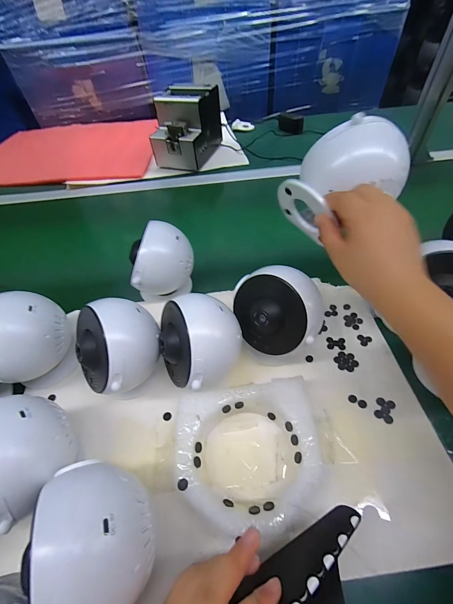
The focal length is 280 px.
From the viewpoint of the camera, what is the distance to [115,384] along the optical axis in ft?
0.944

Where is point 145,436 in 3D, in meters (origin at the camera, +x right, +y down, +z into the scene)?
(-0.096, 0.158, 0.330)

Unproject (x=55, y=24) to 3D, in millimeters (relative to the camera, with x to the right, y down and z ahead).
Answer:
(-480, -780, 785)

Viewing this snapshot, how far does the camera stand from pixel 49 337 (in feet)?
1.069

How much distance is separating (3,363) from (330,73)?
122.2 cm

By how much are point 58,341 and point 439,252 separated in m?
0.467

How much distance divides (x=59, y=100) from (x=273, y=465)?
1.189 metres

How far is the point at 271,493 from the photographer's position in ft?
0.948

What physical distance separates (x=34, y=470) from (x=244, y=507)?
0.188 meters

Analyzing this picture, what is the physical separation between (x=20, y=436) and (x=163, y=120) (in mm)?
726

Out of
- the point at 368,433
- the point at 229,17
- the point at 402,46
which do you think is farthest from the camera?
the point at 402,46

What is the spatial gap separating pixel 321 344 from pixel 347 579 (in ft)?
0.775

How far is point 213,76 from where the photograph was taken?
930mm

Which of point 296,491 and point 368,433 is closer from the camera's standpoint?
point 296,491

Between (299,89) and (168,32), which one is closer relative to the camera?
(168,32)

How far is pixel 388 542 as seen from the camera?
0.852 ft

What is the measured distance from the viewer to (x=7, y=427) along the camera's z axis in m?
0.233

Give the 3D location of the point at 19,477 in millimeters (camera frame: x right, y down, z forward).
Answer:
(-169, 143, 229)

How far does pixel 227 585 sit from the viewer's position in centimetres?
17.6

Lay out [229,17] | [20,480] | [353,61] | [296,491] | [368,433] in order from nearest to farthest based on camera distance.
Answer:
1. [20,480]
2. [296,491]
3. [368,433]
4. [229,17]
5. [353,61]

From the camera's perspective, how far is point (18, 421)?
0.239 m

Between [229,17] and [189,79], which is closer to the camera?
[229,17]

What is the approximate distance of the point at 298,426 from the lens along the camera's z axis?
293mm
